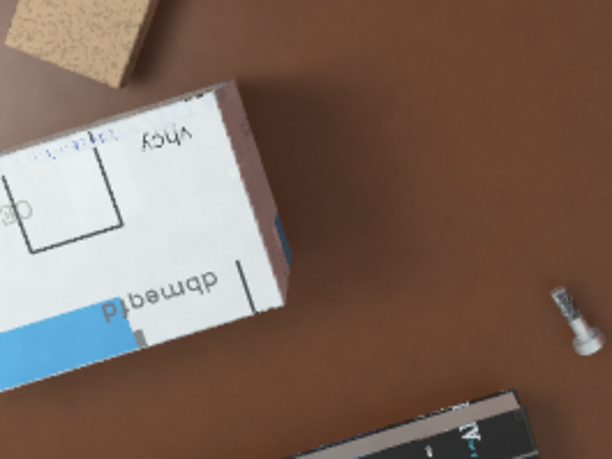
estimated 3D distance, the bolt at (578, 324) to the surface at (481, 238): 6 cm
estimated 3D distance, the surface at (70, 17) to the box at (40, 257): 11 cm
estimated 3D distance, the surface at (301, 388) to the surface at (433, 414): 7 cm
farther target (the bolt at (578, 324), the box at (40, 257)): the bolt
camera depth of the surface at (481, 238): 46 cm
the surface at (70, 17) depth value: 42 cm
